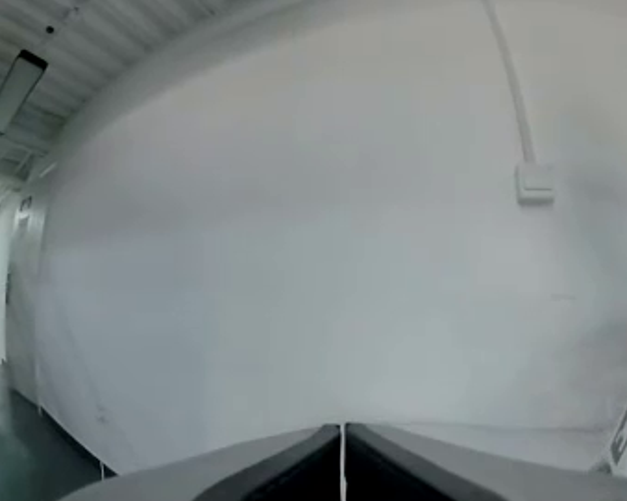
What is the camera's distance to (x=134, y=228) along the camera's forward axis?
3.915 feet

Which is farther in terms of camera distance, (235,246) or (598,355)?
(235,246)

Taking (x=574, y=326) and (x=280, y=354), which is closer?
(x=574, y=326)

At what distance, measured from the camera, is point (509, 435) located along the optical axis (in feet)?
1.43

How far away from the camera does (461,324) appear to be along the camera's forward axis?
57.9 centimetres

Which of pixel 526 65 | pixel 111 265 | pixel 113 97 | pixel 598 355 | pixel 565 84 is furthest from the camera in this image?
pixel 113 97

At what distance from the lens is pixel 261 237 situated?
86.5cm

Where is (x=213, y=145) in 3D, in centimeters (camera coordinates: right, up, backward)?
(-38.5, 40.9, -105.1)

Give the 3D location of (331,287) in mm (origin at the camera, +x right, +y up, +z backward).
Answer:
(48, -98, -736)

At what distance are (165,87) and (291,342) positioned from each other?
1459 millimetres

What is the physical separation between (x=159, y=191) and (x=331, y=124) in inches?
30.81

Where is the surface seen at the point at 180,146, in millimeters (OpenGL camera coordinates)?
(-570, 449, -1146)

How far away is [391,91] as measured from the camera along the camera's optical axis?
2.548 ft

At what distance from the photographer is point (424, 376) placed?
1.929ft

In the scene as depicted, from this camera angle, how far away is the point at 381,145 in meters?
0.76

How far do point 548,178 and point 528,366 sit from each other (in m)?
0.45

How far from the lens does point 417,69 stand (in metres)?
0.76

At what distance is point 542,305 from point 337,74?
91.1 cm

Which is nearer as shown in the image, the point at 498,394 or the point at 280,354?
the point at 498,394

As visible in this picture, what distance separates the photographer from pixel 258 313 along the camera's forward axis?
82.1cm

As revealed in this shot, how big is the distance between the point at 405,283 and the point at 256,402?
56.6 centimetres

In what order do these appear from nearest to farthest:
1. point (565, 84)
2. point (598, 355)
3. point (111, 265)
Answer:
point (598, 355) < point (565, 84) < point (111, 265)

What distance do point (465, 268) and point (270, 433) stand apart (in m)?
0.72
